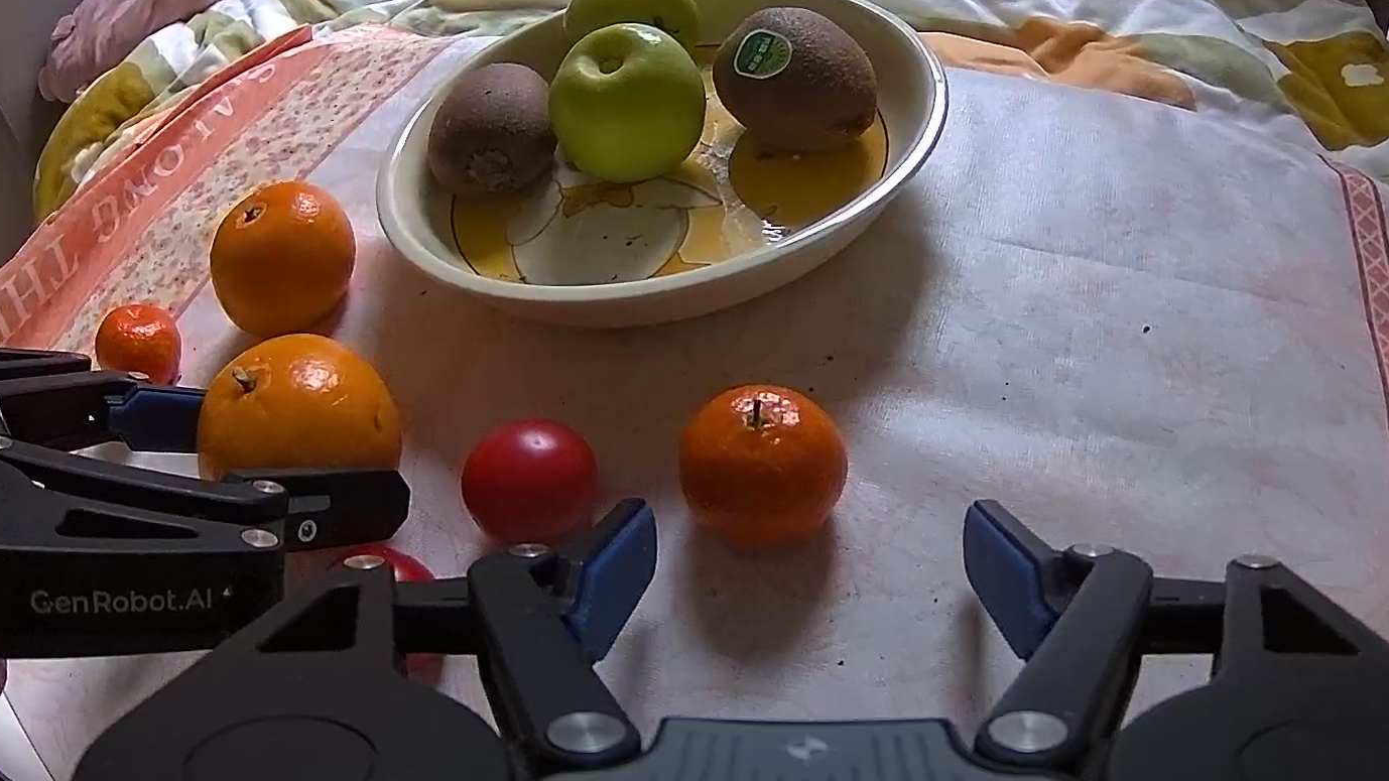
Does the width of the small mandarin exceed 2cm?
yes
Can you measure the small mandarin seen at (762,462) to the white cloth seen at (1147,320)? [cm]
approx. 12.8cm
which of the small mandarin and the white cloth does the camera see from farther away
the white cloth
